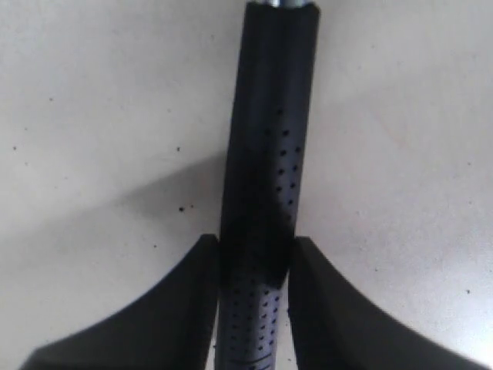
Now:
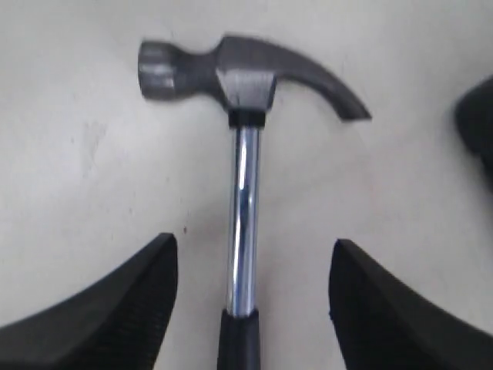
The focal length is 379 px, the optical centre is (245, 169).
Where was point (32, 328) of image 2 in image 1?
on the gripper
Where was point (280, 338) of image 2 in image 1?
[342, 95]
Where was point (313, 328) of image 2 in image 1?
[403, 82]
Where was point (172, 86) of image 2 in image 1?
out of view
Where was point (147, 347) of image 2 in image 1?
on the gripper
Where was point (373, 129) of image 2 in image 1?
out of view
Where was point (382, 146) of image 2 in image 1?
out of view
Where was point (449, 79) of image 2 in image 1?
out of view
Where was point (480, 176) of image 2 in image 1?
out of view
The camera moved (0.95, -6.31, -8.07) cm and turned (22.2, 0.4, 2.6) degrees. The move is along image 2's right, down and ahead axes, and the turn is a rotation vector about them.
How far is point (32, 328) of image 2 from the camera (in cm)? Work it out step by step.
In image 1: it moves with the camera, so can't triangulate
Depth ≈ 6.3 cm
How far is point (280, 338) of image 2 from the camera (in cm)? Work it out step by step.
In image 1: (342, 95)
Lens distortion: small
With the camera's turn undone = (342, 95) rotated by (-22.2, -0.4, -2.6) degrees = (339, 239)
Disparity in y = 239 - 338 = -99 px
Pixels from centre = 239 - 169 = 70 px
Depth = (focal length · move down - pixels from centre · move ahead) / disparity = (379 · (-6.31) - 70 · (-8.07)) / (-99) = (-2391.49 - (-564.9)) / (-99) = -1826.59 / (-99) = 18.5 cm
